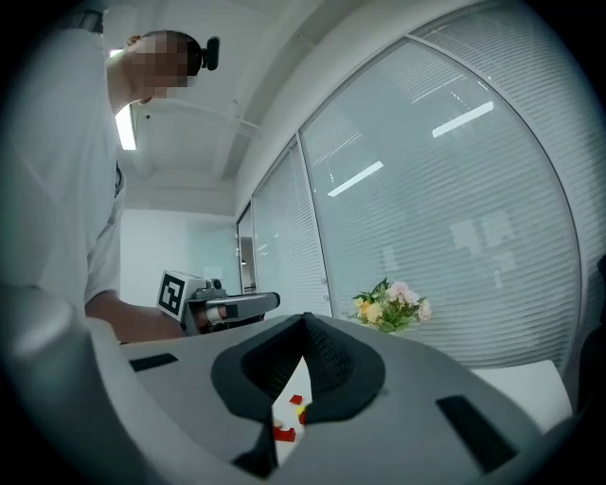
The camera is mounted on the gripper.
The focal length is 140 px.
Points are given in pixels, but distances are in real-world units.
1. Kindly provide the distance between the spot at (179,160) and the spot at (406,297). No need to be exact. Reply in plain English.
Going straight from the spot at (179,160) to the spot at (406,297) covers 3.5 m.
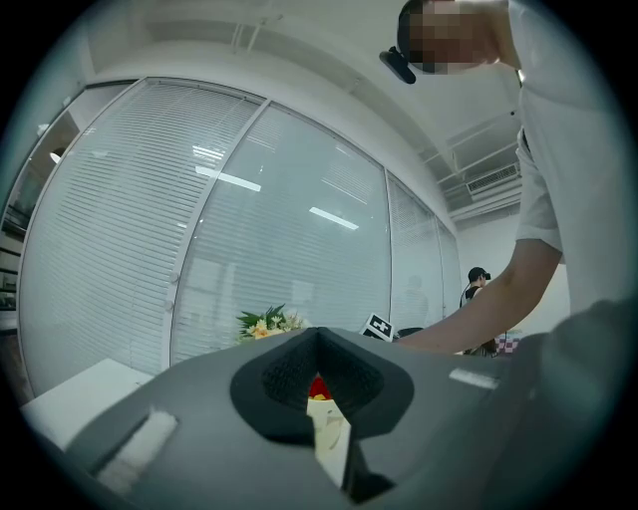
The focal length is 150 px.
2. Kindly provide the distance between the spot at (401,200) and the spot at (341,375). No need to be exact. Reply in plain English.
Going straight from the spot at (401,200) to the spot at (341,375) covers 1.6 m.
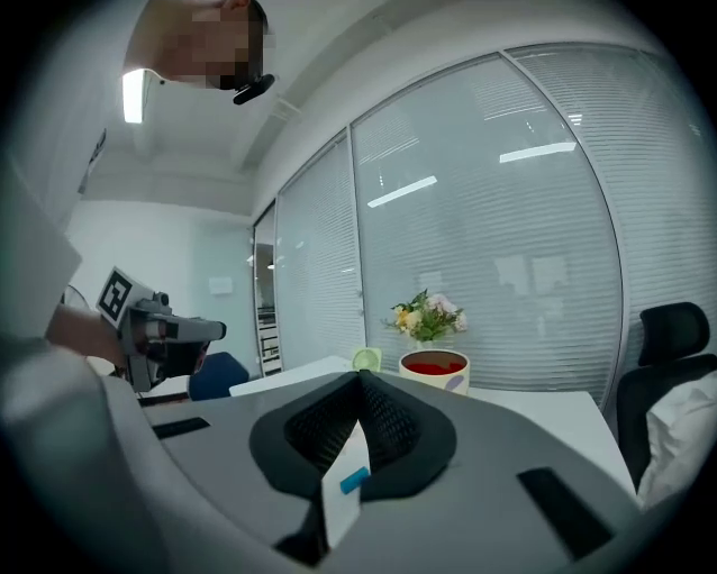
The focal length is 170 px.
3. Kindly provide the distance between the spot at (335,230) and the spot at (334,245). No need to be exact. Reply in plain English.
Going straight from the spot at (335,230) to the spot at (334,245) covers 0.1 m.
